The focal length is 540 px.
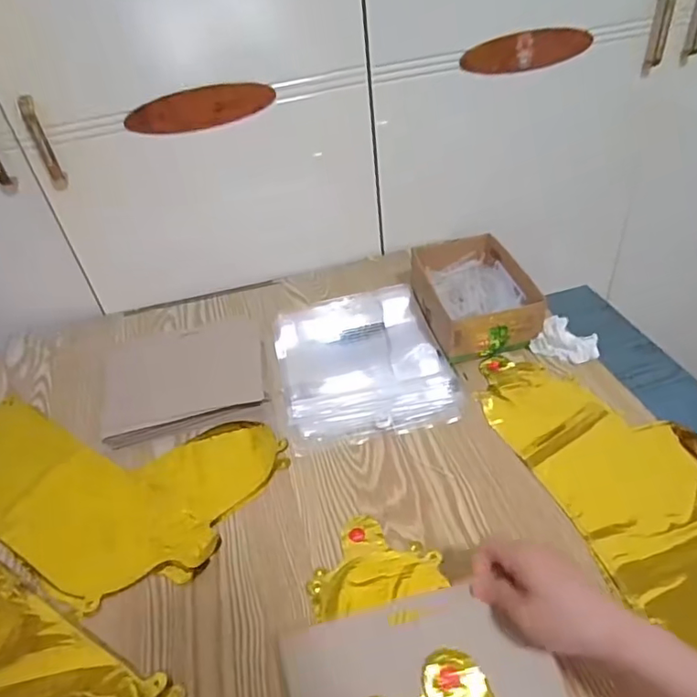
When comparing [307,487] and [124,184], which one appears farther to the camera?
[124,184]

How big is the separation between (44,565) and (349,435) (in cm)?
33.4

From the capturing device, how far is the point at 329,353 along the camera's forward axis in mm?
738

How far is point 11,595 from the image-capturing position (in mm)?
505

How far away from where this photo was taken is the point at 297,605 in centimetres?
48.0

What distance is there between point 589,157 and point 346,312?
64.5cm

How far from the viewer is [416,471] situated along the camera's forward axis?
1.893 ft

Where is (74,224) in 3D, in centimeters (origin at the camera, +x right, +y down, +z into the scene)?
(-39.3, -17.8, 78.2)

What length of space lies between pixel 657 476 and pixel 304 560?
0.352 metres

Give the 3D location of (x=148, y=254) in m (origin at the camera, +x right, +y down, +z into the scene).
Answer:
(-0.322, -0.151, 0.879)

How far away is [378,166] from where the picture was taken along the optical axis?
0.852 meters

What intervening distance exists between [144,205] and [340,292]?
12.96 inches

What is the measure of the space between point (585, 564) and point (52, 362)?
713 millimetres

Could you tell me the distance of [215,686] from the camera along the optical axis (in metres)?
0.438

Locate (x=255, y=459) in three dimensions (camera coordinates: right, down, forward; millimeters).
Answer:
(-103, 124, 606)

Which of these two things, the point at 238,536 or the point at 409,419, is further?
the point at 409,419

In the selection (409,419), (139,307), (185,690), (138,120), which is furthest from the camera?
(139,307)

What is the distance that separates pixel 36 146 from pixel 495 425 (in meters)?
0.668

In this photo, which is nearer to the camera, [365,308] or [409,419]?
[409,419]

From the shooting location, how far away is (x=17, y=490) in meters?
0.605

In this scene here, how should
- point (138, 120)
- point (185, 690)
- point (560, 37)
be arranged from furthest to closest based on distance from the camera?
point (560, 37)
point (138, 120)
point (185, 690)

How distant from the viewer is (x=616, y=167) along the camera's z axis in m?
1.054

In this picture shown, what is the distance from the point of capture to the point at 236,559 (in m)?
0.518
